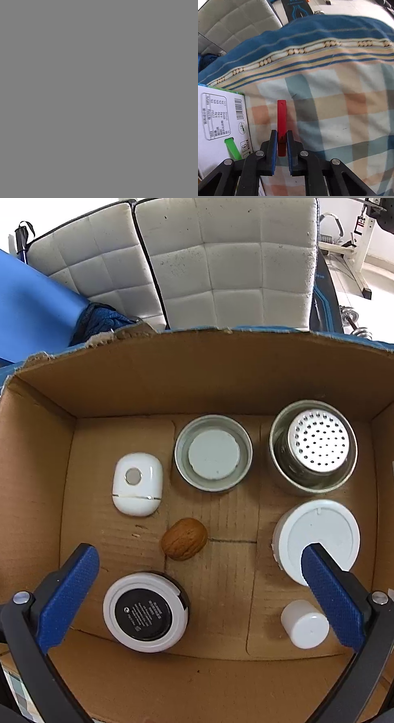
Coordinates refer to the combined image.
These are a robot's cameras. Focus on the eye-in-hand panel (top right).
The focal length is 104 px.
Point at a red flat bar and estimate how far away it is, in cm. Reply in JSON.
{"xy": [281, 117], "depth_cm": 11.8}
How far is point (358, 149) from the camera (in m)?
0.110
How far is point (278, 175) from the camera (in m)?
0.148
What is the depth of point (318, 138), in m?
0.130
